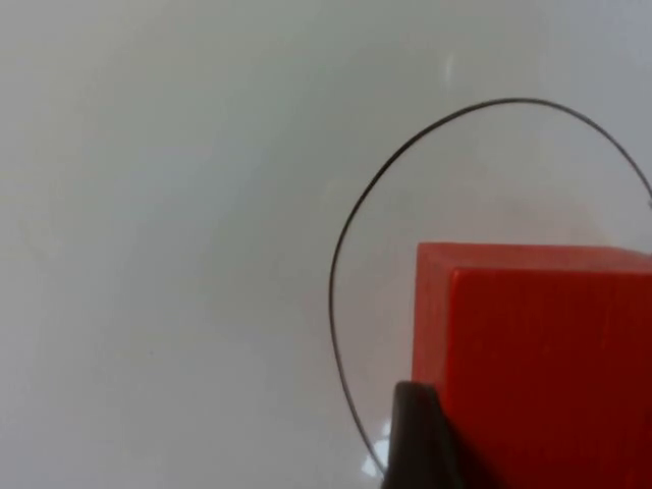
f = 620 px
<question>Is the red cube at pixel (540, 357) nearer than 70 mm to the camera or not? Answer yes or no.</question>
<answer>no</answer>
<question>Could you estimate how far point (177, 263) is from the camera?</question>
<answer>It's roughly 153 mm from the lens.</answer>
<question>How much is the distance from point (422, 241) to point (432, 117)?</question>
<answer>I get 30 mm.</answer>
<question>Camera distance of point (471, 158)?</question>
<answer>Depth: 150 mm.</answer>
